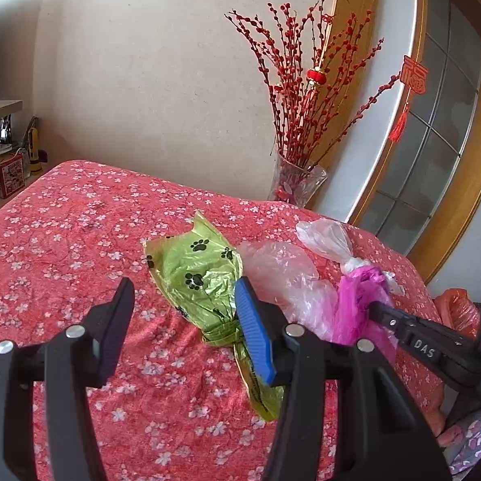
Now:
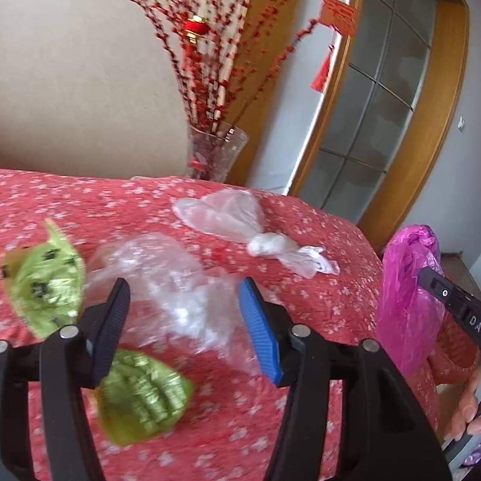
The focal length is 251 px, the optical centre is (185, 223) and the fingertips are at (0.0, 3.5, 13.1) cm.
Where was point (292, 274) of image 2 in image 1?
[371, 292]
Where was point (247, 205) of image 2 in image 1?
[339, 234]
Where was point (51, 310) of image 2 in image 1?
[209, 301]
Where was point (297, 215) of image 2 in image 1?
[371, 247]
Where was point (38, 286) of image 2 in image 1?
[191, 277]
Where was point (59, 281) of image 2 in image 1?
[216, 273]
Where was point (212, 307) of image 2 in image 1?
[326, 306]
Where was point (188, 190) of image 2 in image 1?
[293, 215]
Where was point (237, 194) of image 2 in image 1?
[332, 224]
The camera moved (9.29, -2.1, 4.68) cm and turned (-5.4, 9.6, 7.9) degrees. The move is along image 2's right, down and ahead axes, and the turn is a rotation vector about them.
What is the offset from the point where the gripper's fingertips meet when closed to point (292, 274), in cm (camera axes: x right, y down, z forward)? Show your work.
In image 1: (371, 292)
Lens distortion: too large to triangulate
Estimated depth ≈ 25.7 cm
Right of the camera ≈ 12.0 cm
Down from the camera ≈ 5.7 cm
From the fingertips = (right, down, depth) − fingertips = (12.0, 5.7, 25.7) − (0.0, 3.5, 13.1) = (12.0, 2.2, 12.6) cm
If I closed now, would that point be between the fingertips? no
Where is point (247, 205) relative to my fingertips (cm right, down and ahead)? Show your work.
In image 1: (339, 234)
Lens distortion: too large to triangulate
Estimated depth ≈ 30.2 cm
Right of the camera = (x − centre x) × depth ÷ focal length = (247 − 185) × 30.2 ÷ 251 = 7.5 cm
Down from the camera = (y − centre y) × depth ÷ focal length = (205 − 223) × 30.2 ÷ 251 = -2.2 cm
From the fingertips = (right, down, depth) − fingertips = (7.5, -2.2, 30.2) − (0.0, 3.5, 13.1) = (7.5, -5.7, 17.1) cm
If I closed now, would that point be between the fingertips? no
